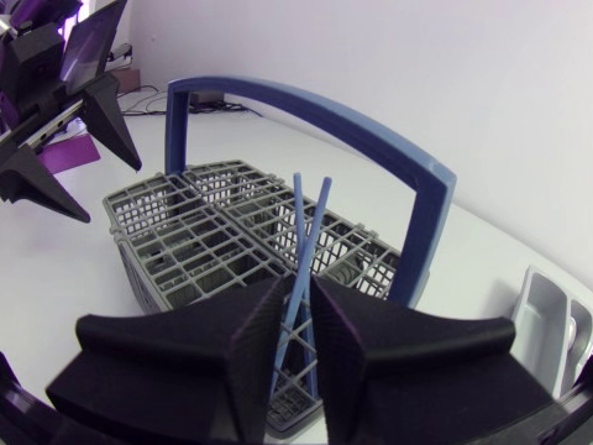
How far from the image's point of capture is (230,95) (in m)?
0.999

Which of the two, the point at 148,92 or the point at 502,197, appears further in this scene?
the point at 148,92

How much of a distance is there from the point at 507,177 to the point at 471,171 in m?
0.087

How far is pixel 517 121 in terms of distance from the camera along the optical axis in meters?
0.416

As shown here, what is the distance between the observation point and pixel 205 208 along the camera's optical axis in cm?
20.0

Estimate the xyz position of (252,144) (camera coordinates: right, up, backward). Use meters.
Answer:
(-0.110, 0.196, -0.679)

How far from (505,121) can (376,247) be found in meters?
0.499

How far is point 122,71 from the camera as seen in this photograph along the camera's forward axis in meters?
1.606

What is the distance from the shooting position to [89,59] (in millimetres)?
620

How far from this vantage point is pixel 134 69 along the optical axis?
65.43 inches

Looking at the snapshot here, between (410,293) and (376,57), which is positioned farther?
(376,57)

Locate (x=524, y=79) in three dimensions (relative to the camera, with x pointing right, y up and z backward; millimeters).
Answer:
(459, 280, -368)

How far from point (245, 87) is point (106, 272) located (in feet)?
0.906

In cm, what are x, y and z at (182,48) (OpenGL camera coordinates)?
(-60.2, 89.5, -117.3)

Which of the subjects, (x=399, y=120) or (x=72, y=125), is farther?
(x=72, y=125)

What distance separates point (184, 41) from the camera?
1.138 m

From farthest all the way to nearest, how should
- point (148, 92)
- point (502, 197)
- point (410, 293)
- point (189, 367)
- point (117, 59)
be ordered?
1. point (148, 92)
2. point (117, 59)
3. point (502, 197)
4. point (410, 293)
5. point (189, 367)

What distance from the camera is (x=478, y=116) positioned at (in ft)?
1.556

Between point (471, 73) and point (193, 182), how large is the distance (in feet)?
1.895

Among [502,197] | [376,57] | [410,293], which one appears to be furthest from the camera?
[376,57]

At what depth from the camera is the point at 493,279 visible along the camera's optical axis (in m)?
0.358

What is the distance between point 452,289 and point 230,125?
720mm

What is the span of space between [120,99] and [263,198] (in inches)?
49.41
